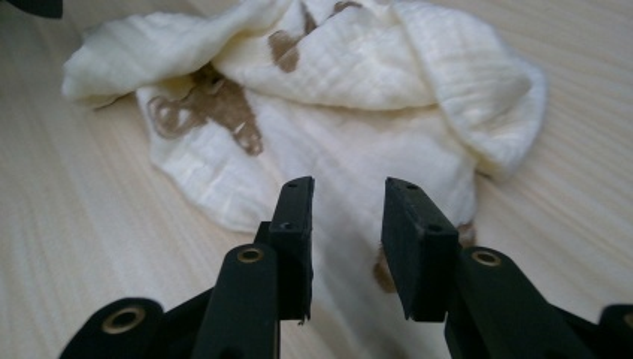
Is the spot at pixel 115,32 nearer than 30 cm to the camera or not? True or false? True.
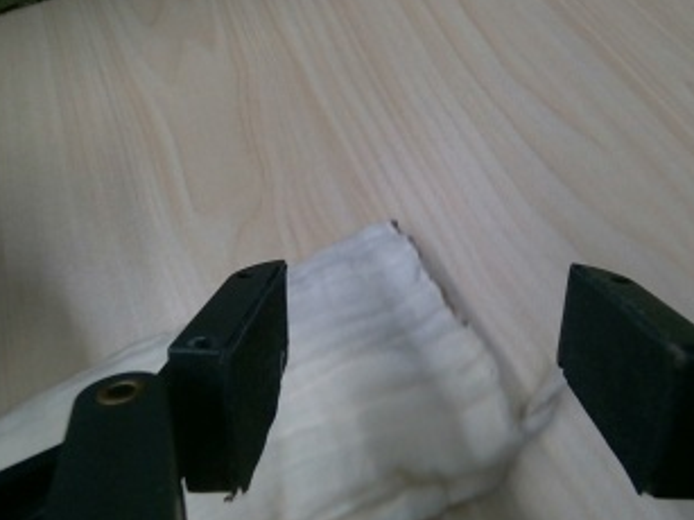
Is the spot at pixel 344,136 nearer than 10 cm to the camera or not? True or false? False.
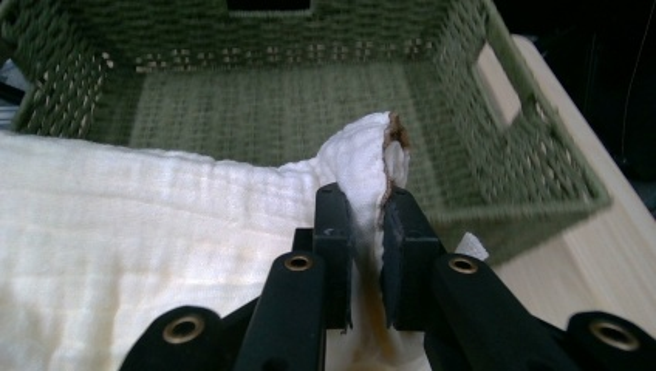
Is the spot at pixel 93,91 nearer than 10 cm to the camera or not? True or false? False.
